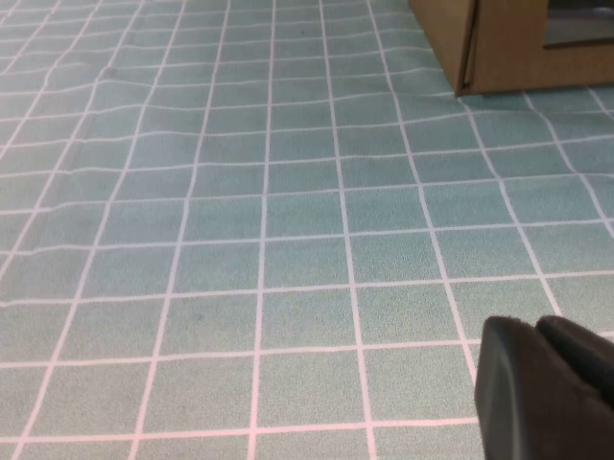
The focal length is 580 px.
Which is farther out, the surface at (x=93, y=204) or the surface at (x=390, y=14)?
For the surface at (x=93, y=204) versus the surface at (x=390, y=14), the deeper object is the surface at (x=390, y=14).
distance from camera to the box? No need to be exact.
The box has a depth from the camera of 39 centimetres.
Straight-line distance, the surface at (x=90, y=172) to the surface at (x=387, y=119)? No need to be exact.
The straight-line distance between the surface at (x=90, y=172) and the surface at (x=387, y=119) is 20 centimetres.
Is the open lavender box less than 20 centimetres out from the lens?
This photo doesn't show any open lavender box.
